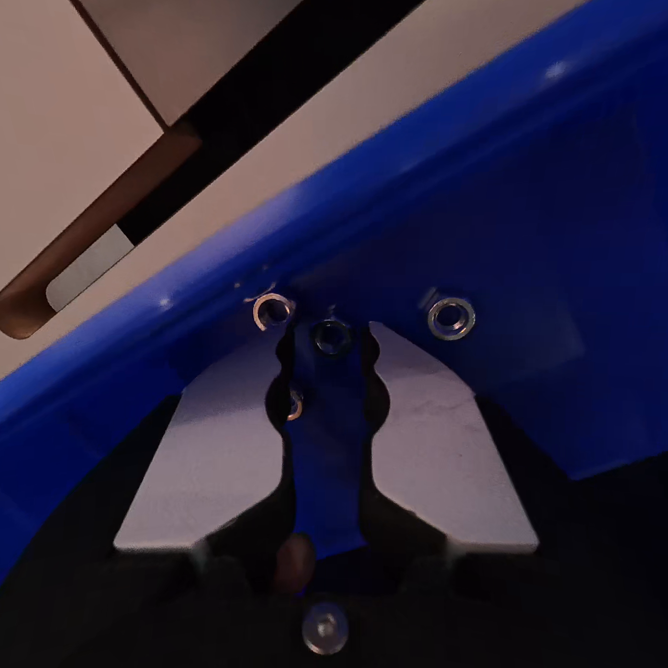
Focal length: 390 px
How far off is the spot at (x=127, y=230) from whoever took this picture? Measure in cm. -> 15.3 centimeters
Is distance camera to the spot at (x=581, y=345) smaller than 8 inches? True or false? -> true
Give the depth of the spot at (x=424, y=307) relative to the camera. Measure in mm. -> 145 millimeters
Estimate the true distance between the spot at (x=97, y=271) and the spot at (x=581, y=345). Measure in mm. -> 191 millimeters
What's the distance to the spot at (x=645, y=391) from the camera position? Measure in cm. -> 14.5 centimeters
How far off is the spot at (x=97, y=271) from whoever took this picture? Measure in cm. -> 15.9 centimeters
